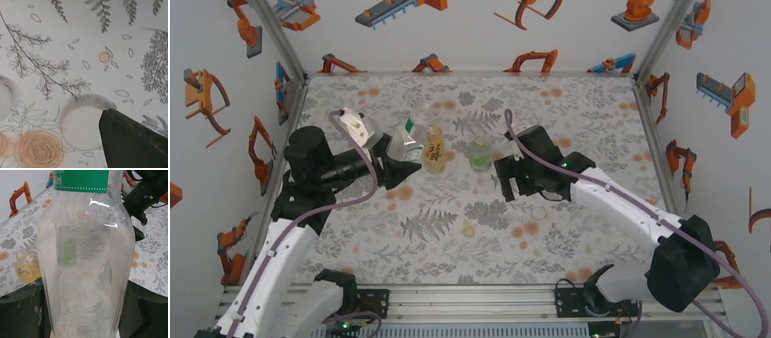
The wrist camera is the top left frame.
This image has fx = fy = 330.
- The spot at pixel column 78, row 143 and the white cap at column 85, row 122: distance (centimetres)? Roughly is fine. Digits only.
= 2
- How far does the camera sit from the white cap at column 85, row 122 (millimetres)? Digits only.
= 251
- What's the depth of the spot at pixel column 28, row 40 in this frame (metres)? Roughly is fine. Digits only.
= 0.24
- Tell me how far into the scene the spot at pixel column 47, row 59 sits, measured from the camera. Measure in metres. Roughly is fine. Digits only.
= 0.25
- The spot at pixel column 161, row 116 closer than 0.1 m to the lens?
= no
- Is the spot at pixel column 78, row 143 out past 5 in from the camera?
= yes
